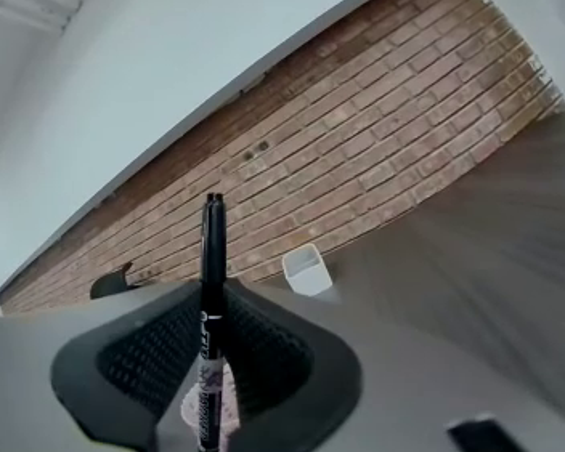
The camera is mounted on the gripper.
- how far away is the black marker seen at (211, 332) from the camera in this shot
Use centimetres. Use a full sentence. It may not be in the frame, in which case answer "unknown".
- Along the camera's viewing axis, the black marker seen at (211, 332) is 11.1 centimeters out.
